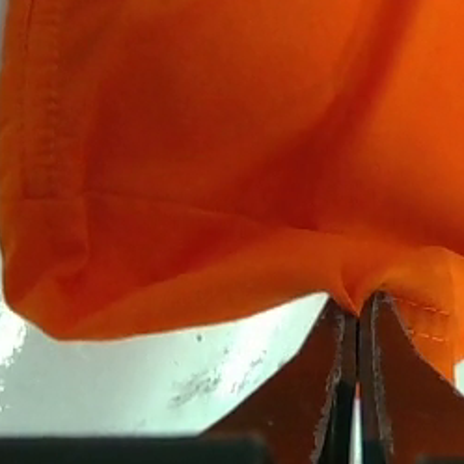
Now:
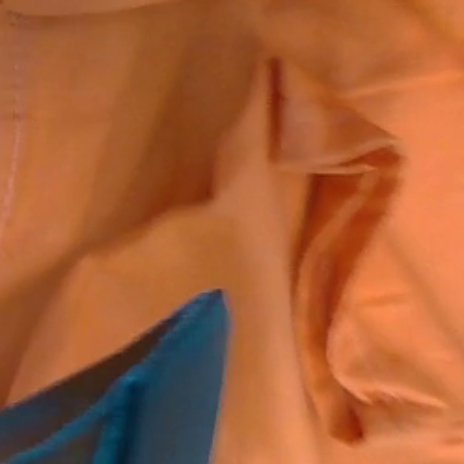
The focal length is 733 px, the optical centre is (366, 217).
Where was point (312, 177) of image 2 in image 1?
out of view
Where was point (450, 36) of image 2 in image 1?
out of view
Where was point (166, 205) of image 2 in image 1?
out of view
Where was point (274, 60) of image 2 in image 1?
out of view
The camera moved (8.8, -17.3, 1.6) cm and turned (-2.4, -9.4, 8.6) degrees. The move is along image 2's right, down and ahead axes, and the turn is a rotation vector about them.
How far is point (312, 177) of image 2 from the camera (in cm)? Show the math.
Match in image 1: out of view, so can't triangulate
Depth by eye: about 22.2 cm
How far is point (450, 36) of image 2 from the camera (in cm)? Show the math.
Match in image 1: out of view, so can't triangulate
Depth by eye: about 22.2 cm
